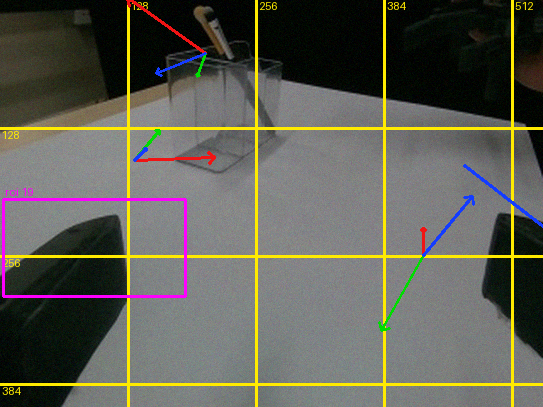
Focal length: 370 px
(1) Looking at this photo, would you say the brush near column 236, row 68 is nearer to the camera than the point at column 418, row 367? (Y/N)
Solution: N.
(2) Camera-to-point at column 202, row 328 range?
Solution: 203 millimeters.
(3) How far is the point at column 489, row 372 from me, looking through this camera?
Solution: 193 millimeters.
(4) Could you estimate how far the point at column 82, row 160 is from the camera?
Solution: 361 millimeters.
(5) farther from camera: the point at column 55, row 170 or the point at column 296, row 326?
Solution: The point at column 55, row 170.
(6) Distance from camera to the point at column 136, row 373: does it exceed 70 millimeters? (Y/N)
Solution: Y.
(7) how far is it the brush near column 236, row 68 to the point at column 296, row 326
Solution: 224 millimeters.
